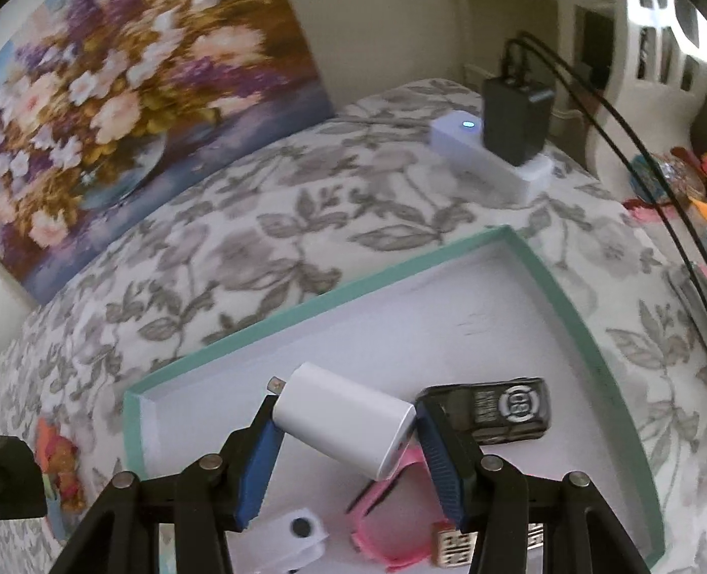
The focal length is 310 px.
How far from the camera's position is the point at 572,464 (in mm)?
119

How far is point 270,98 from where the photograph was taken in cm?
31.8

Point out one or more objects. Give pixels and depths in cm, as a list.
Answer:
- black adapter (514, 116): 17.6 cm
- pink strap (388, 521): 12.7 cm
- black toy car (494, 409): 12.4 cm
- tray (261, 333): 18.2 cm
- white power strip (489, 161): 22.5 cm
- white charger (342, 424): 8.8 cm

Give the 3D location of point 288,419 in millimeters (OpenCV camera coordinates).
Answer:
(-21, 43, 93)

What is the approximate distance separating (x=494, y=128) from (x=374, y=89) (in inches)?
11.22

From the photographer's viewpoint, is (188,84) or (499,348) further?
(188,84)

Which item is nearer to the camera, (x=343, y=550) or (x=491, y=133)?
(x=343, y=550)

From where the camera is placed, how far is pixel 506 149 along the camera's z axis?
0.205m

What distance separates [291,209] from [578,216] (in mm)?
251

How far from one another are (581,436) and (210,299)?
28.1cm

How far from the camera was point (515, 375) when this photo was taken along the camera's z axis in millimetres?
156

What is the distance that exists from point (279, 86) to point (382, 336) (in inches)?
12.50

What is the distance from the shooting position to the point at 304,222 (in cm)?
25.9

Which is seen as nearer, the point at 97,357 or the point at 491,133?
the point at 491,133

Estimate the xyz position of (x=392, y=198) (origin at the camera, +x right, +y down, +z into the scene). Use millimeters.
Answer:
(33, -75, 252)

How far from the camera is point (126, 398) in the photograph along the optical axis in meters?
0.172

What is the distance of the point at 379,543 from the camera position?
0.396 ft

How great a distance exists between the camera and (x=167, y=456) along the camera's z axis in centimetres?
17.0
